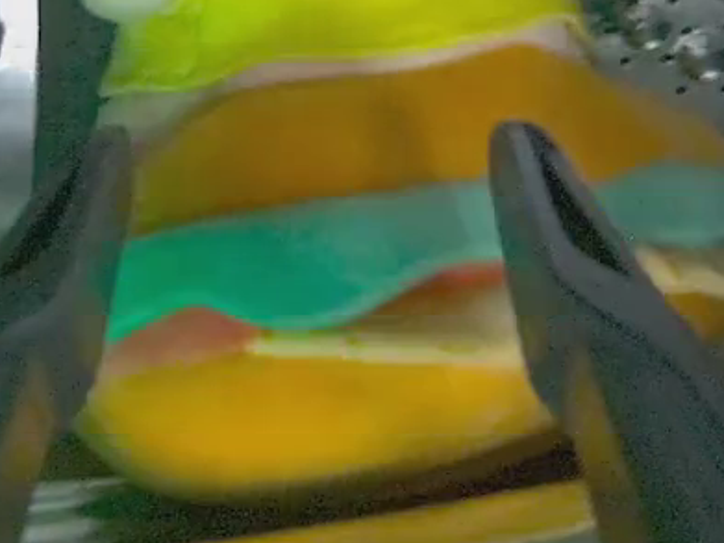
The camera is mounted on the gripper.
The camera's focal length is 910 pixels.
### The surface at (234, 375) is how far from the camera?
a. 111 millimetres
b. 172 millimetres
a

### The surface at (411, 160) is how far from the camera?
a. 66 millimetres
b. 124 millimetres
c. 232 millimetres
b

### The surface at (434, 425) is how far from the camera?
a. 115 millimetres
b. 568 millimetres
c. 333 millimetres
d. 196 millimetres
a

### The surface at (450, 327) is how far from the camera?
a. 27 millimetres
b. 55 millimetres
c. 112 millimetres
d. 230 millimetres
c

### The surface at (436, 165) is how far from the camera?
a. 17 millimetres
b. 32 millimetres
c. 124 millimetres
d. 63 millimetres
c

